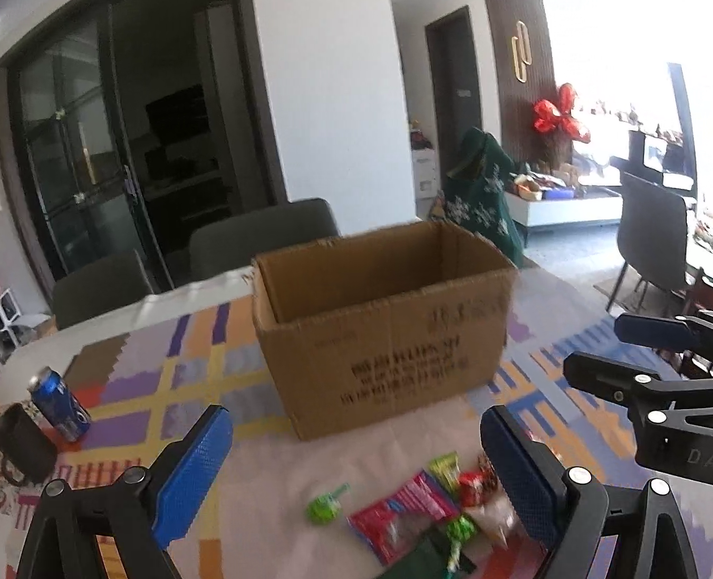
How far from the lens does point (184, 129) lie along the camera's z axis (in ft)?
8.962

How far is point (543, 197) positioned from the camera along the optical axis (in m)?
2.017

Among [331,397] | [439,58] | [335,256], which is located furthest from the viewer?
[439,58]

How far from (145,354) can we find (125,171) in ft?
3.941

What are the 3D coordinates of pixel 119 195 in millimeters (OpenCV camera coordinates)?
(-1143, -485, 1226)

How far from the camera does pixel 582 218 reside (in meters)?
2.171

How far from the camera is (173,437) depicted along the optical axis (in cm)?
30.7

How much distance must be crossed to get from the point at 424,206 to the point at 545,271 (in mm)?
2955

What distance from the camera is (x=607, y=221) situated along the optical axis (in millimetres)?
2256

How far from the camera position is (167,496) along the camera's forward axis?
2.30 inches

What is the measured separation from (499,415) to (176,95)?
12.038ft

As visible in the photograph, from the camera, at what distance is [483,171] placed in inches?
17.08

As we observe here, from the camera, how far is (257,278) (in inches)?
12.18

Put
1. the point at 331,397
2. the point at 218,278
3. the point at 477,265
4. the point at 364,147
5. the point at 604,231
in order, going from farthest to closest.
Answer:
the point at 604,231
the point at 364,147
the point at 218,278
the point at 477,265
the point at 331,397

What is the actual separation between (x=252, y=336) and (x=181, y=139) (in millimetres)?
3301

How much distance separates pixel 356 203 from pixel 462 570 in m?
1.429

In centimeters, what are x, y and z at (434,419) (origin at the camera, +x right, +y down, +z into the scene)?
(7.9, 13.0, 30.1)

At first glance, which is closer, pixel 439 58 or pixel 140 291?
pixel 140 291

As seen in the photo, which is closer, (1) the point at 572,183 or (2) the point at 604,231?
(1) the point at 572,183

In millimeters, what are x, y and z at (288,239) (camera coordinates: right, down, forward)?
(-157, -117, 735)

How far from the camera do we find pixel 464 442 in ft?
0.891

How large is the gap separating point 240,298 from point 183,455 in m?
0.538

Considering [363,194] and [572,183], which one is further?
[572,183]
